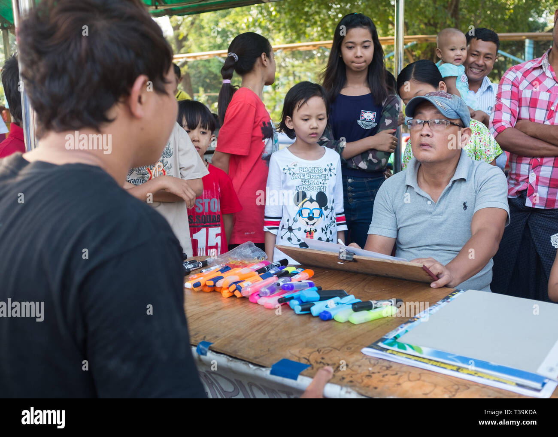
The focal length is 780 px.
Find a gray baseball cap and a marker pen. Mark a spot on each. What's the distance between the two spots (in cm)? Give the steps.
Gray baseball cap: at (442, 105), depth ≈ 224.2 cm
Marker pen: at (276, 299), depth ≈ 184.1 cm
Gap across the image ≈ 69.9 cm
Depth gap = 224.2 - 184.1 = 40.1 cm
Straight-line distance = √(gap across the image² + depth gap²) = √(69.9² + 40.1²) = 80.6 cm
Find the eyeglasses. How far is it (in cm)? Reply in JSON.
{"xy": [431, 124], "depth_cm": 226.9}
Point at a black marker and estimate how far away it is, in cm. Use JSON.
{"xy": [374, 304], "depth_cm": 177.4}
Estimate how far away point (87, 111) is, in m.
1.27
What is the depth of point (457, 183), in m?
2.26
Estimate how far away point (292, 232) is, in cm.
262.5
